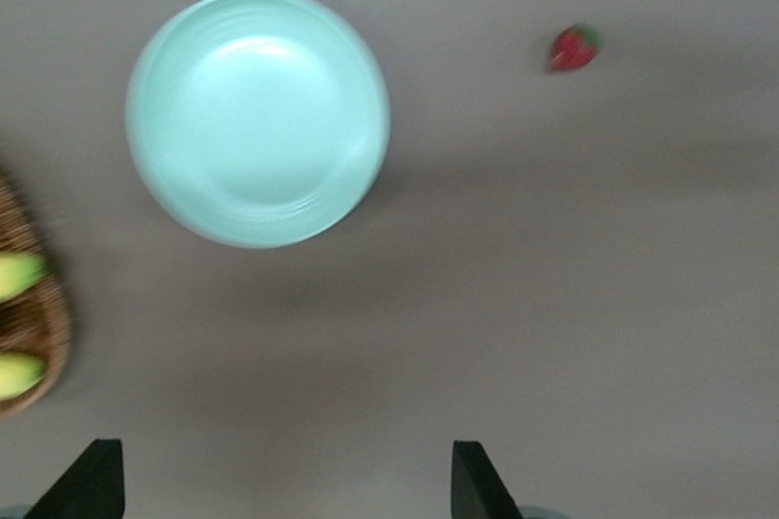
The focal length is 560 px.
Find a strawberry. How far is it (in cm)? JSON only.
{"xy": [576, 46], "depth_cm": 43.5}
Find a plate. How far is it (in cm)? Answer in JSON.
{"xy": [257, 111], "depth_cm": 45.3}
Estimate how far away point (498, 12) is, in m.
0.43
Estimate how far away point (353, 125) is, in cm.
45.2
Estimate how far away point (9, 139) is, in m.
0.46
